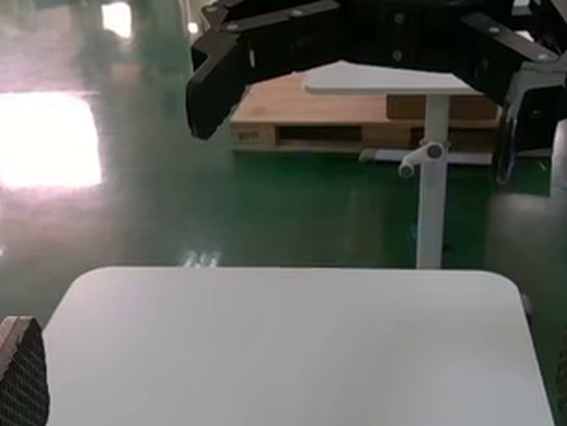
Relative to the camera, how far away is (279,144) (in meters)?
2.938

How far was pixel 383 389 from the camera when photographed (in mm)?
834

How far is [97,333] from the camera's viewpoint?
0.888m

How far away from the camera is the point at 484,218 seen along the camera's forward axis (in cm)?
225.1

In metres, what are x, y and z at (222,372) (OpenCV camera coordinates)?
(-0.066, 0.170, 0.845)

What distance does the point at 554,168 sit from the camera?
8.306 ft

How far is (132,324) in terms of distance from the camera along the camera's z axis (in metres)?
0.910

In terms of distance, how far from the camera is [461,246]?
2.120 meters

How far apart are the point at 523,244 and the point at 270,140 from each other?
3.566 feet

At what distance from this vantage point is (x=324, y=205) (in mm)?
2593

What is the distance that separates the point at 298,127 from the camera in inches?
113.07

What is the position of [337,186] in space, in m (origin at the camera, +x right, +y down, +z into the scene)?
(0.173, -0.081, 2.715)

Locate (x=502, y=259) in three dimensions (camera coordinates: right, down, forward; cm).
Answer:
(54.6, 12.0, 205.8)
